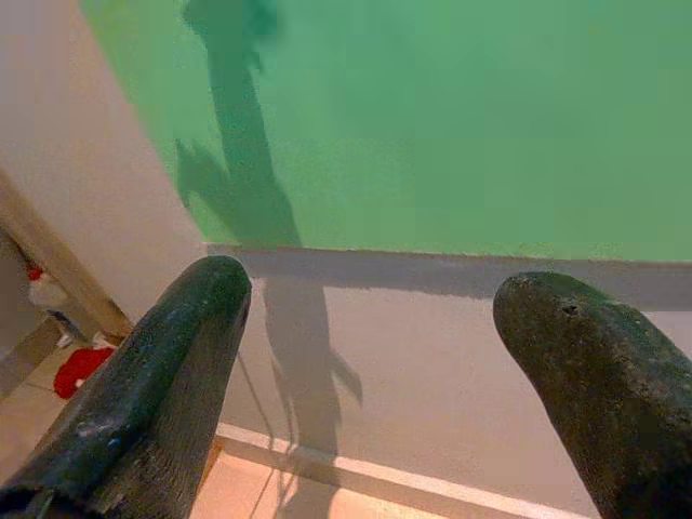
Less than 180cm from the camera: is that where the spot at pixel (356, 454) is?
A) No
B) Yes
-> B
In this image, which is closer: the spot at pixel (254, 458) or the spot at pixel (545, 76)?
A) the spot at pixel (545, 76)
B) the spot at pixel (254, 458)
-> A
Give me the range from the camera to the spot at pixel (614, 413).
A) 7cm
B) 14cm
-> A
